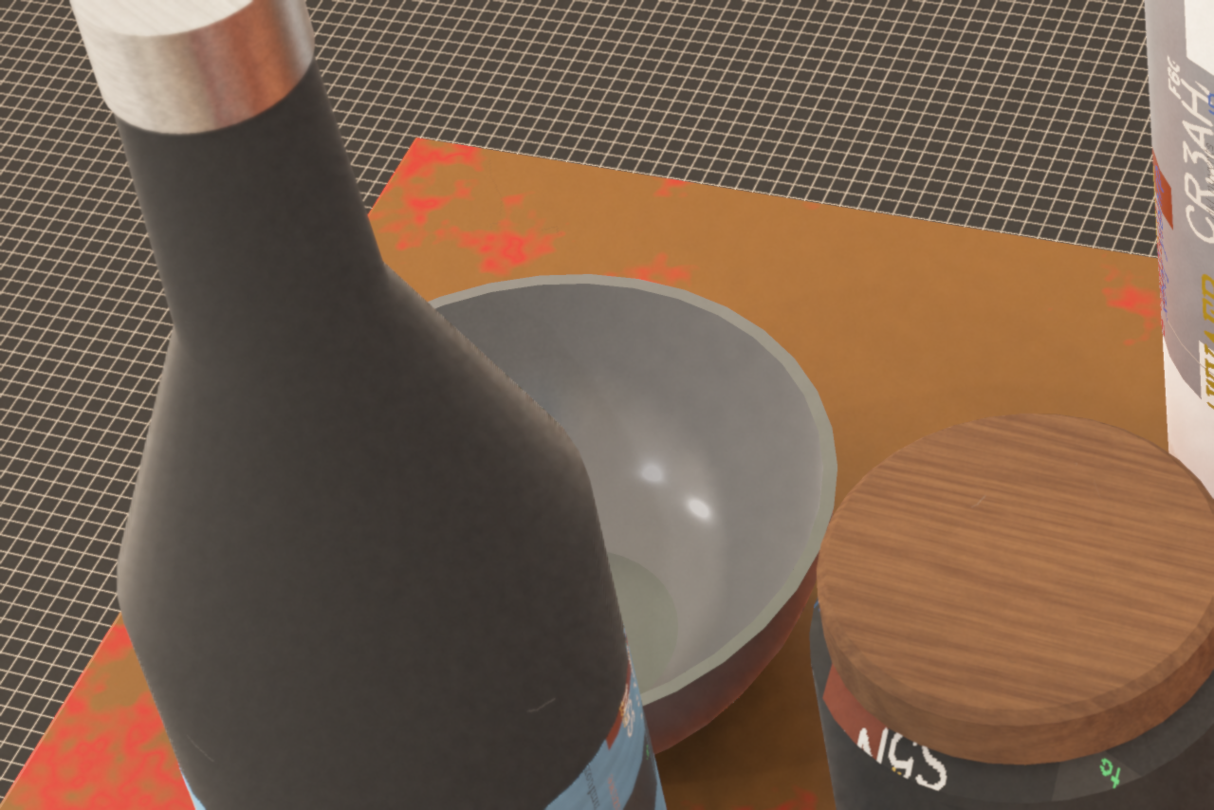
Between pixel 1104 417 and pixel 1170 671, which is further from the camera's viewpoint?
pixel 1104 417

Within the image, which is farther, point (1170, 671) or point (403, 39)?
point (403, 39)

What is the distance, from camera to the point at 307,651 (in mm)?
506

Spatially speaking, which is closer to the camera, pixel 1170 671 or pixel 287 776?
pixel 287 776

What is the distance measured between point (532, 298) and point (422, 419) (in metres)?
0.271

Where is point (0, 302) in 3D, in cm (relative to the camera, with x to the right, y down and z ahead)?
(-36.8, -6.3, 208.5)

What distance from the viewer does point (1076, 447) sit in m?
0.643

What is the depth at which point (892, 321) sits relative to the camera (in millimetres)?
816

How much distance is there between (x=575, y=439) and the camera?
2.563 ft

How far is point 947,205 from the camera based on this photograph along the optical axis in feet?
6.616

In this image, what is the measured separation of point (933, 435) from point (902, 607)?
4.3cm

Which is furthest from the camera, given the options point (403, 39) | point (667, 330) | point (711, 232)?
point (403, 39)

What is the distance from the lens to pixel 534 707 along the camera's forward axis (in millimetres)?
525

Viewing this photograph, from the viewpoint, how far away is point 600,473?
781 mm

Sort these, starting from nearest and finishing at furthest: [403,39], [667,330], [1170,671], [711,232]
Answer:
1. [1170,671]
2. [667,330]
3. [711,232]
4. [403,39]

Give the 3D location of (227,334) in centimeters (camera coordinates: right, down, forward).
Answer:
(-5.4, -1.0, 48.4)

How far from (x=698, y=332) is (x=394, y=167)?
4.498 feet

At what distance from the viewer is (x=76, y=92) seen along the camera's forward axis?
2.215 metres

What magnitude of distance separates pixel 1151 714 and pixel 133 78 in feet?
0.798

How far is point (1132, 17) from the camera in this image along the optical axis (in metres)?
2.108

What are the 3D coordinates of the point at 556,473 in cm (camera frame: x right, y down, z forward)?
(-0.8, 1.1, 52.6)

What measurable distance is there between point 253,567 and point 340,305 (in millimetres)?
44

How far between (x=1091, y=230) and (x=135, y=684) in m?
1.281
